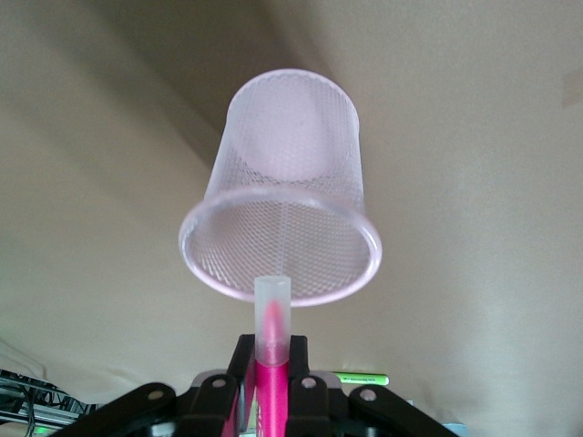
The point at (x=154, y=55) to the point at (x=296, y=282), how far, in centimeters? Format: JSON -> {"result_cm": 14.3}
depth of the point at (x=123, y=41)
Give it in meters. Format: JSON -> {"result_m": 0.181}
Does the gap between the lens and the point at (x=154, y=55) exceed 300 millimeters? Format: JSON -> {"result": false}
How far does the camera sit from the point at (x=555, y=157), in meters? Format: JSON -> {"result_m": 0.226}
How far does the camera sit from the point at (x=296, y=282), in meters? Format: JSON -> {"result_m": 0.190}
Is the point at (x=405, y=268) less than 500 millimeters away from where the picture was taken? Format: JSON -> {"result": true}
